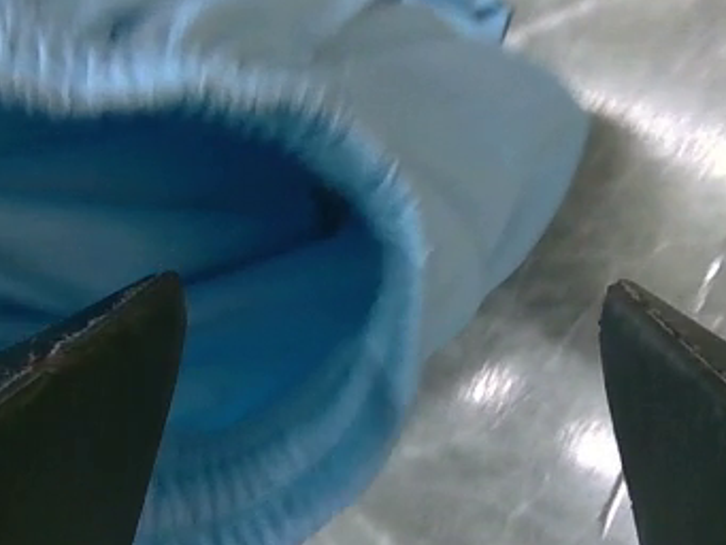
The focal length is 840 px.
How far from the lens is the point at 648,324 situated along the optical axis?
11.7cm

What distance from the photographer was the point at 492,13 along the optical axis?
0.33 m

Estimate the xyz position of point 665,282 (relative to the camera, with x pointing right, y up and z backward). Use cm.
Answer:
(10.8, -0.3, -29.2)

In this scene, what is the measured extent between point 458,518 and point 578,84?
177mm

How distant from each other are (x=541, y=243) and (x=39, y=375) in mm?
246

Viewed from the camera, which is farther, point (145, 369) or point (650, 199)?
point (650, 199)

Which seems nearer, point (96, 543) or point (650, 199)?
point (96, 543)

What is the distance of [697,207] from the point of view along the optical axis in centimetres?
28.7

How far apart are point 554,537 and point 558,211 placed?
120 mm

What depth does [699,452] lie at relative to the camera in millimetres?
96

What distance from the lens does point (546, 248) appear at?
320 millimetres

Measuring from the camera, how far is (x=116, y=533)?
12.4 cm

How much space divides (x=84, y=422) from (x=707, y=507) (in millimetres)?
77

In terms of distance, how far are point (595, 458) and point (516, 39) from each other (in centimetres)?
16.8

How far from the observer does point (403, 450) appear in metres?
0.35

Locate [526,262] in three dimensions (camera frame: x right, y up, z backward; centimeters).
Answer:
(6.4, 0.4, -32.5)

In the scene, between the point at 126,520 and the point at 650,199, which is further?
the point at 650,199

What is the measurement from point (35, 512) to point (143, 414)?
3.5cm

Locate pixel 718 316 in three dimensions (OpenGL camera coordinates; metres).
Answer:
(0.122, -0.015, -0.280)

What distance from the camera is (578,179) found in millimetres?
316

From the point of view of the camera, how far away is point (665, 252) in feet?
0.96
